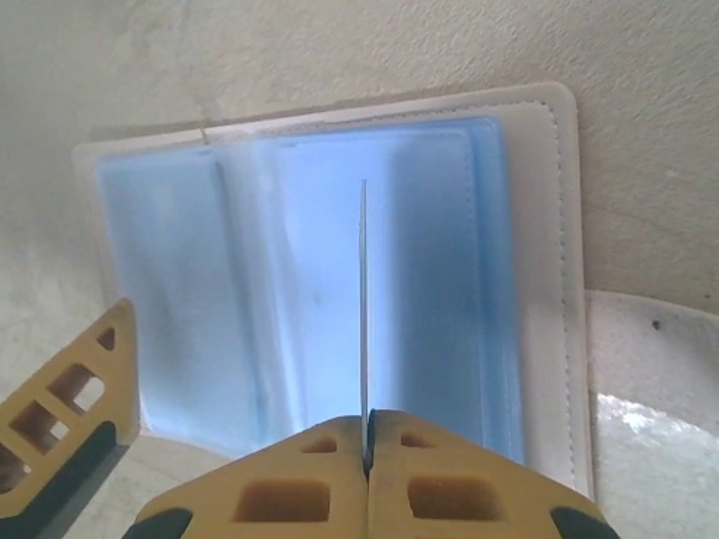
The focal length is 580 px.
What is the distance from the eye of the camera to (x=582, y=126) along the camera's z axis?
0.357ft

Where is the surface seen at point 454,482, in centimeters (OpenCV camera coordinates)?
(1.2, 2.7, 7.3)

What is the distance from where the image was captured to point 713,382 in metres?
0.107

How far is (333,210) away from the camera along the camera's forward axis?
142 mm

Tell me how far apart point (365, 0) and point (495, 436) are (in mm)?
104

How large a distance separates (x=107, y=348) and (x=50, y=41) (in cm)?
11.6

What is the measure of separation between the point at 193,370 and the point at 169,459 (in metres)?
0.051

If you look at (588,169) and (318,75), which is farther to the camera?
(318,75)

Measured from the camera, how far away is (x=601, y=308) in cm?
11.5

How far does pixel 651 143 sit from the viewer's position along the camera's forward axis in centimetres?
10.3

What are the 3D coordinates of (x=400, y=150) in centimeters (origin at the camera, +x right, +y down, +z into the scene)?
(0.9, -2.7, 12.8)

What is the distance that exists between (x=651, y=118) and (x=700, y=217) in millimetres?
20

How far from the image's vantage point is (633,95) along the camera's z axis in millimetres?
103

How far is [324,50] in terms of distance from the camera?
0.136 m

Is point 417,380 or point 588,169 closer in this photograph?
point 588,169

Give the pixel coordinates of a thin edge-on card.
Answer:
[363, 299]

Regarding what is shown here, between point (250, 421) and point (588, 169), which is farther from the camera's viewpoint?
point (250, 421)

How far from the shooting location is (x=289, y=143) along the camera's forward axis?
14.5 centimetres
